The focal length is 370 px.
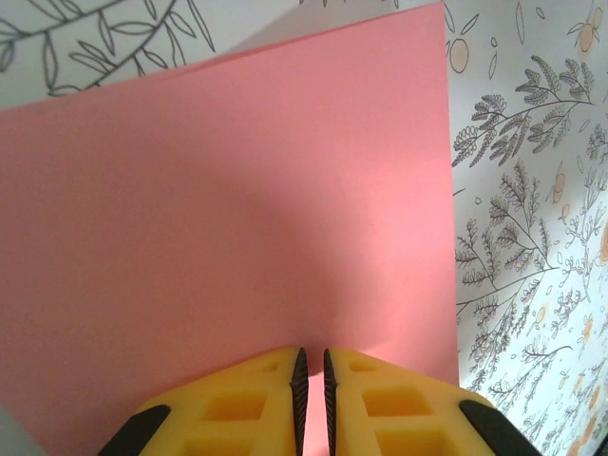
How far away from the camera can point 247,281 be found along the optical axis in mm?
78

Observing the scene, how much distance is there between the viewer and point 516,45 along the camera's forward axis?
12.2cm

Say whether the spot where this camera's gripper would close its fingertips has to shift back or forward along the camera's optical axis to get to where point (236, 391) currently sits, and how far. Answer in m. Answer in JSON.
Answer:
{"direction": "back", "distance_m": 0.024}

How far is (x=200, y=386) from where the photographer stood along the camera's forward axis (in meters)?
0.07

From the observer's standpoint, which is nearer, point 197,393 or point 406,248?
point 197,393

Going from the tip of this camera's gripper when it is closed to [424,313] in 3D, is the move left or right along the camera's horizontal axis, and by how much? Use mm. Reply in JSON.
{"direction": "right", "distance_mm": 36}

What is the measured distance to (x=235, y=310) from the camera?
3.05 inches

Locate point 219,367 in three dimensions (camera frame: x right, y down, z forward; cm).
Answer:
(-1.9, 3.0, 7.9)

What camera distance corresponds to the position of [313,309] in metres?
0.09

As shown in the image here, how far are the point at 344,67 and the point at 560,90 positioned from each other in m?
0.12

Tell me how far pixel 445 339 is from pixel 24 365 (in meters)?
0.12

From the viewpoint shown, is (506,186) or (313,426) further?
(506,186)

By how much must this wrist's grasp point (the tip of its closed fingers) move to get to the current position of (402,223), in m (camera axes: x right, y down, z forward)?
(0.024, -0.036, 0.009)

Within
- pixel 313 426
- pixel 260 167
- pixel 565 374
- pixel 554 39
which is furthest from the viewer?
pixel 565 374

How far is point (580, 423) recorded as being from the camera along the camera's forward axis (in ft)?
0.98

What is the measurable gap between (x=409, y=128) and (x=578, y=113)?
0.388ft

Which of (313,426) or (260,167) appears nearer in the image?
(260,167)

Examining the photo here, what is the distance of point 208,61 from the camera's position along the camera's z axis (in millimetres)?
65

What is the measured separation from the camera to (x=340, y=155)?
84 millimetres

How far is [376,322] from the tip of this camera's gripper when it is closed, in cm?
2.3

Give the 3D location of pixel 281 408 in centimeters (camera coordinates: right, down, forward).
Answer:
(-0.4, 3.1, 6.3)

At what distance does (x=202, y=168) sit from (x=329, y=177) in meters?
0.03

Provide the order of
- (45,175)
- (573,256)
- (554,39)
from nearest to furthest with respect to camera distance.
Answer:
1. (45,175)
2. (554,39)
3. (573,256)

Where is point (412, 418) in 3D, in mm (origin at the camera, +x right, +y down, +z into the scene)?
(17, 30, 58)

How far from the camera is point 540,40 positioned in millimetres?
130

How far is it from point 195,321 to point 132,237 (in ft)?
0.07

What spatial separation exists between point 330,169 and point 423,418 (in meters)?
0.05
